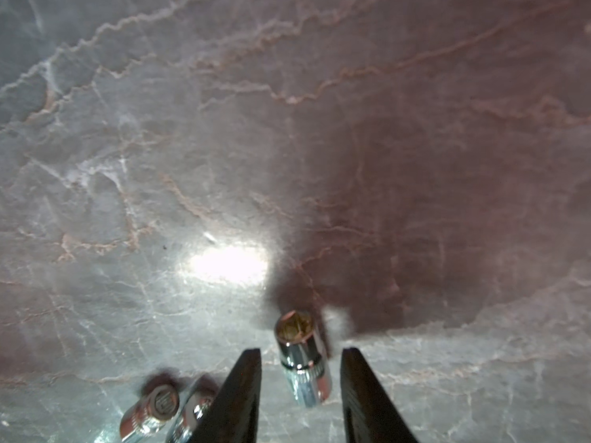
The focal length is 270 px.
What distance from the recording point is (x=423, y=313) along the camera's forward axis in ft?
0.320

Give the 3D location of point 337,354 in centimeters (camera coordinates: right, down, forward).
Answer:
(1.7, 5.0, 11.0)

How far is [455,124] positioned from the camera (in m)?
0.073

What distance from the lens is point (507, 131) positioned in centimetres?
7.2

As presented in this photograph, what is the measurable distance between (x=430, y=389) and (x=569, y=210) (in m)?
0.079

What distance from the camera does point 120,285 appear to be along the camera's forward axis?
0.110 metres

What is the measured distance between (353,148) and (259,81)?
0.033 metres

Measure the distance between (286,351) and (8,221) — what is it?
0.118 metres

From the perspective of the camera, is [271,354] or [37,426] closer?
[271,354]

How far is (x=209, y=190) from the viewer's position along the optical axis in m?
0.090

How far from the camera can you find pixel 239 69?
7.5cm

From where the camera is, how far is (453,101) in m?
0.071

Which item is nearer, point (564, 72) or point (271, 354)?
point (564, 72)

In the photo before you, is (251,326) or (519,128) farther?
(251,326)

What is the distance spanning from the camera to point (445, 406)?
113mm

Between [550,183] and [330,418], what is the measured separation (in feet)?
0.395

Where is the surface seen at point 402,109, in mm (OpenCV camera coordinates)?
(30, -29, 74)
